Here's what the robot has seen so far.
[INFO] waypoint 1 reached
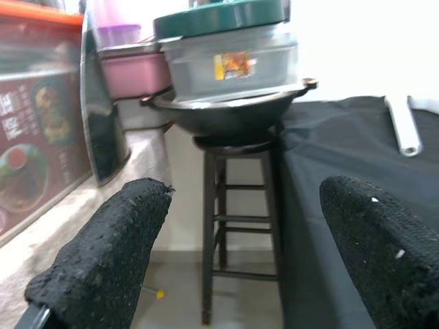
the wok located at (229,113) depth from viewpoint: 603 mm.
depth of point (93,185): 489 mm.
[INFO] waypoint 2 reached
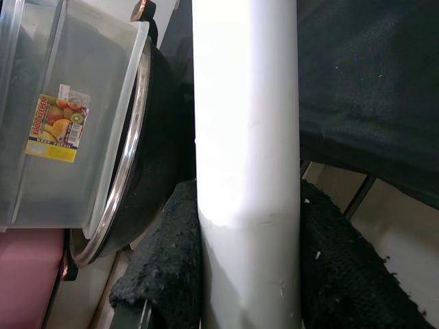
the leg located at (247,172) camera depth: 65 mm.
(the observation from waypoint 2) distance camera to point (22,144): 340 mm.
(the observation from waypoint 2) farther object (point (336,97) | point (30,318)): Point (30,318).
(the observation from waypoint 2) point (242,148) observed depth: 65 mm.
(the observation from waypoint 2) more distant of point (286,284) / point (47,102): Point (47,102).
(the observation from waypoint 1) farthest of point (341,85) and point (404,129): Point (341,85).
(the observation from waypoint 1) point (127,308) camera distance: 70 mm.
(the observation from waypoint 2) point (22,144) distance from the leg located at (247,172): 373 mm.
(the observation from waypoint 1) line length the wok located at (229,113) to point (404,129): 338 mm.
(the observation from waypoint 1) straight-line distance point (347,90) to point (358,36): 156 mm.
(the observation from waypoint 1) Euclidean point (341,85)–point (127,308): 928 mm.
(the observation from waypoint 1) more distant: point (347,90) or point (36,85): Point (347,90).
